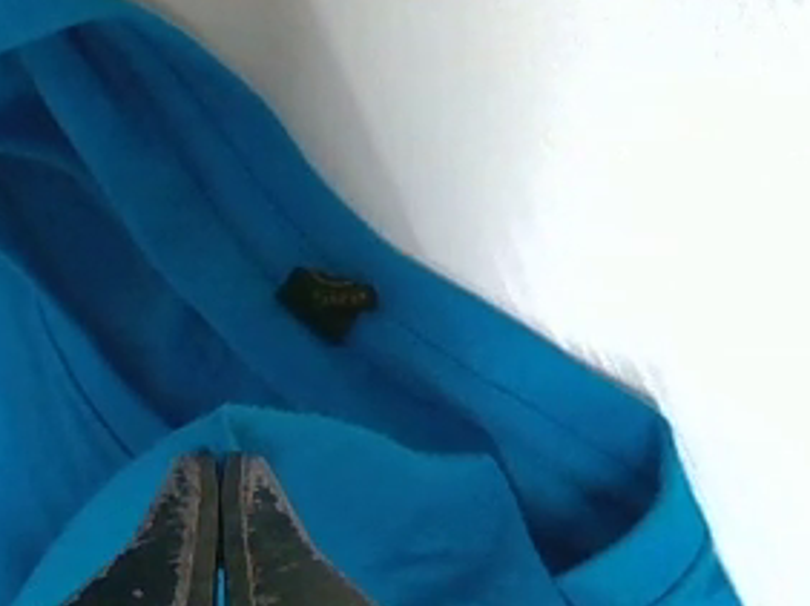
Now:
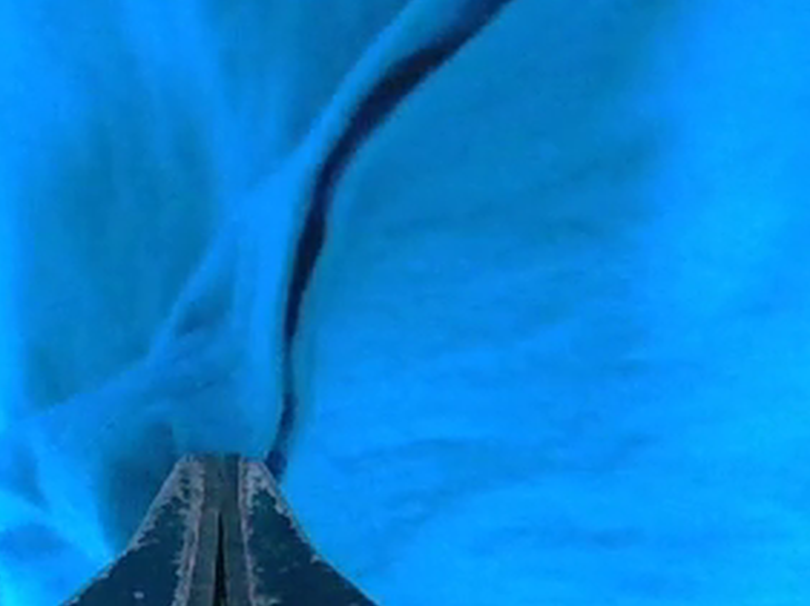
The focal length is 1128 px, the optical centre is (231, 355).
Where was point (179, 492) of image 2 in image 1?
on the gripper
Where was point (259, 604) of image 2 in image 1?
on the gripper
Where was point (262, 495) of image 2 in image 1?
on the gripper
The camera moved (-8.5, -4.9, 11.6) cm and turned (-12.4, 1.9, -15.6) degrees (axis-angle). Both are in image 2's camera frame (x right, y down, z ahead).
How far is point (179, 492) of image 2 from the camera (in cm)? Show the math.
Match in image 1: it moves with the camera, so can't triangulate
Estimated depth ≈ 12.7 cm
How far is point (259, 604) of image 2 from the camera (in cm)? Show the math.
Match in image 1: it moves with the camera, so can't triangulate
Estimated depth ≈ 9.3 cm
